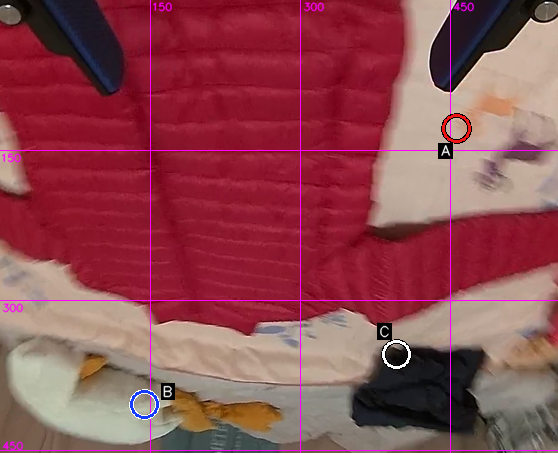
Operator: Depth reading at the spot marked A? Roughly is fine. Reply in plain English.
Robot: The spot marked A sits about 0.30 m away.
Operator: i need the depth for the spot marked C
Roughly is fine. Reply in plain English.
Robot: It's roughly 0.69 m from the lens.
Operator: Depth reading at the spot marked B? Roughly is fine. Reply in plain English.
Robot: That's 0.79 m.
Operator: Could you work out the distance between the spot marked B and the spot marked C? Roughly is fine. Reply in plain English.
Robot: I get 0.61 m.
